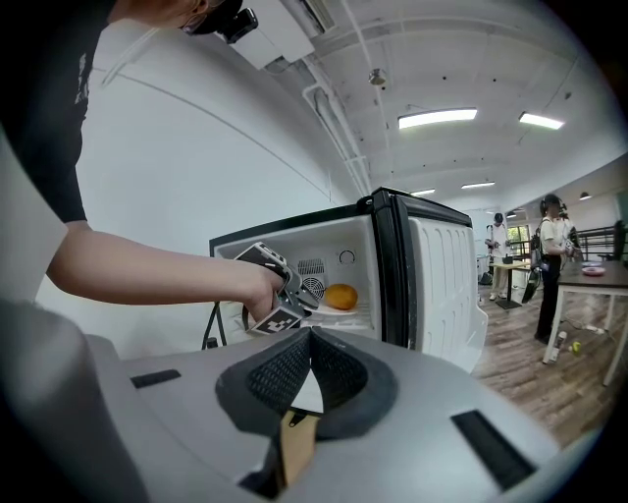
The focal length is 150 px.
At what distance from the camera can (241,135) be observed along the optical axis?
0.804 metres

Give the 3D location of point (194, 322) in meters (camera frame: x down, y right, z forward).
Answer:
(0.299, -0.511, 0.492)

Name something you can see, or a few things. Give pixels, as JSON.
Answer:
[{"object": "plate", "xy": [327, 309]}]

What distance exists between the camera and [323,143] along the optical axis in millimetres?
2220

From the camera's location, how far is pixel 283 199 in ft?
3.813

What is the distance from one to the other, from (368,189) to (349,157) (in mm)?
1286

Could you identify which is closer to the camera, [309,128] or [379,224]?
[379,224]

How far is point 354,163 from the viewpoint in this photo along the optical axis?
2179mm

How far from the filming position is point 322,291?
1.428 ft

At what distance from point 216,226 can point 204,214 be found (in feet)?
0.267

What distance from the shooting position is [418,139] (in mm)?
2271

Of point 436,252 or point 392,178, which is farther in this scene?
point 392,178

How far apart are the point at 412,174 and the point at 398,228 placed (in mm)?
4863

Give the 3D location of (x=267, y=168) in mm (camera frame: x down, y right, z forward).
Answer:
(-643, -365, 1020)

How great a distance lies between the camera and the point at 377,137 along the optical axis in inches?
93.56

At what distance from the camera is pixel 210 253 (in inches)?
13.15

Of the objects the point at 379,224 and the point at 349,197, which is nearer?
the point at 379,224

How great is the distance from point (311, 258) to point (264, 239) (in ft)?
0.655
